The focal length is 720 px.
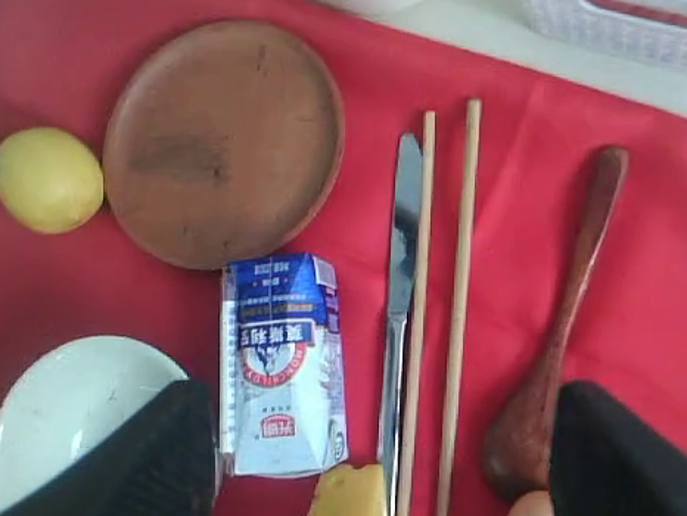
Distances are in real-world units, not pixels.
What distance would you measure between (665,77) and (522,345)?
15.3 cm

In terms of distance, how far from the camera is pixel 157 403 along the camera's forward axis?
107 mm

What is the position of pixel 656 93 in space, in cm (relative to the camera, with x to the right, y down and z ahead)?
(15.8, -8.3, 35.8)

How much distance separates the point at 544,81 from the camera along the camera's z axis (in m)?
0.364

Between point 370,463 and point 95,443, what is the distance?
0.515 ft

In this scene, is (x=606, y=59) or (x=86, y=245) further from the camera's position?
(x=86, y=245)

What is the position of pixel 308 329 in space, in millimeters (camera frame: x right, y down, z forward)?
(-16, 34, 348)

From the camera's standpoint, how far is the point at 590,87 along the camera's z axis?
355 millimetres

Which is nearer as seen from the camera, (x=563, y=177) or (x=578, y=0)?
(x=578, y=0)

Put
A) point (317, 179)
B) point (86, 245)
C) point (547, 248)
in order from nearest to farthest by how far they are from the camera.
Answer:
1. point (547, 248)
2. point (317, 179)
3. point (86, 245)

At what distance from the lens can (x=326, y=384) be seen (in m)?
0.349

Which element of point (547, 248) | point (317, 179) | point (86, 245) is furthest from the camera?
point (86, 245)

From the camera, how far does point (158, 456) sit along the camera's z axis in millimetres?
95

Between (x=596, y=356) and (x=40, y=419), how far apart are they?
0.938 ft

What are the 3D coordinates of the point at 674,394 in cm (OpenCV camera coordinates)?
(15.0, 6.2, 32.8)

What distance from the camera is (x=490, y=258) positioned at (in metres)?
0.365

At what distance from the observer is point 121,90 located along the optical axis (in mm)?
450

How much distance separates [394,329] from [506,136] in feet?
0.378

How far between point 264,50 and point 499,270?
0.186 meters

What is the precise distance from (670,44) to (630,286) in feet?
0.373

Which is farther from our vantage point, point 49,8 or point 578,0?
point 49,8

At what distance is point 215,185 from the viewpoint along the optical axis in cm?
41.9

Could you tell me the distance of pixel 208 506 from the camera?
11.9 centimetres
